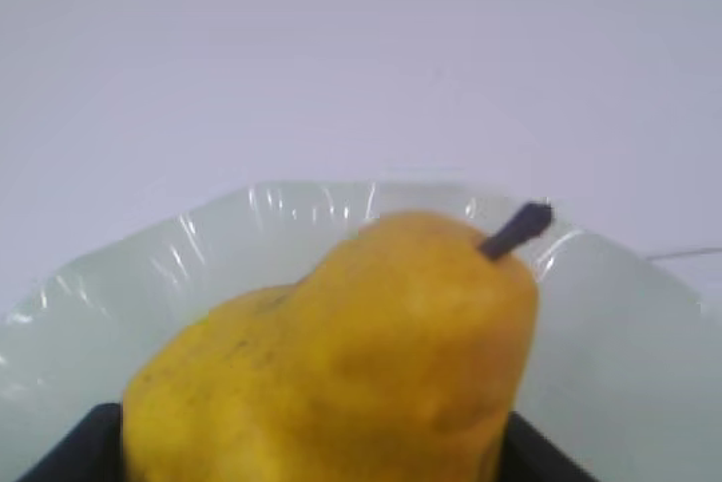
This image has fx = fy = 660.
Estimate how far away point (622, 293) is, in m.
0.19
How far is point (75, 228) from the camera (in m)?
0.32
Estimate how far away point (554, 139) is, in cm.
33.4
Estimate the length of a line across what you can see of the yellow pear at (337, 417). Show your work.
True size: about 6.0 cm
Opposite edges: (125, 417), (507, 417)
Size in the image = 507 - 125 = 382 px
